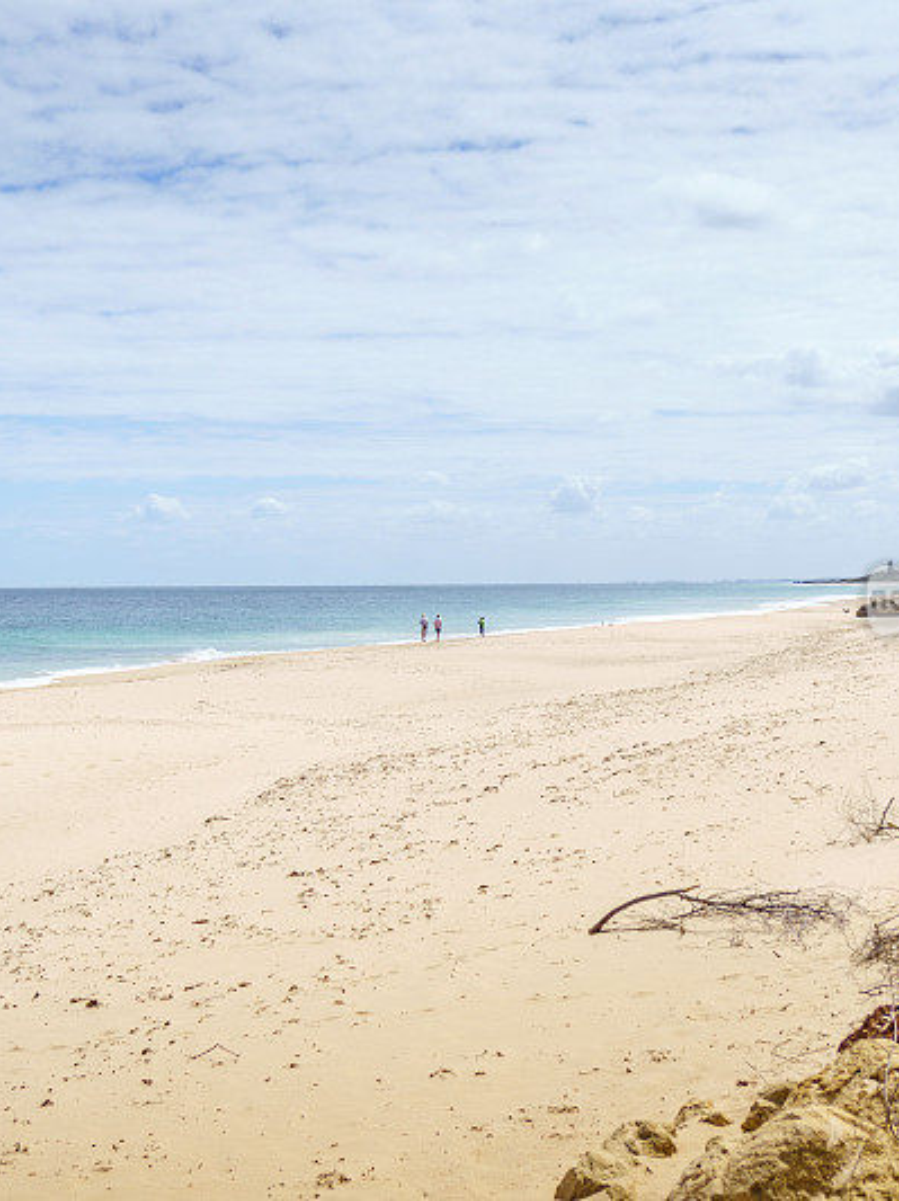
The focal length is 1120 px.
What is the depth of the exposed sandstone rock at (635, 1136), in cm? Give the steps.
Edges: (603, 1142), (677, 1148)
Actual span ≈ 25.7 cm
Span in pixels = sqrt((677 - 603)^2 + (1148 - 1142)^2) = 74 px
Distance = focal length * actual span / span in pixels = 1120 * 25.7 / 74 = 389.0 cm
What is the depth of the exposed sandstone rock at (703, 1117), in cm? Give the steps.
Edges: (672, 1121), (732, 1118)
Actual span ≈ 22.1 cm
Span in pixels = sqrt((732 - 672)^2 + (1121 - 1118)^2) = 60 px
Distance = focal length * actual span / span in pixels = 1120 * 22.1 / 60 = 412.5 cm
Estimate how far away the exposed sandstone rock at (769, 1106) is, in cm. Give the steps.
Edges: (741, 1128), (796, 1081)
Actual span ≈ 25.1 cm
Span in pixels = sqrt((796 - 741)^2 + (1128 - 1081)^2) = 72 px
Distance = focal length * actual span / span in pixels = 1120 * 25.1 / 72 = 390.4 cm
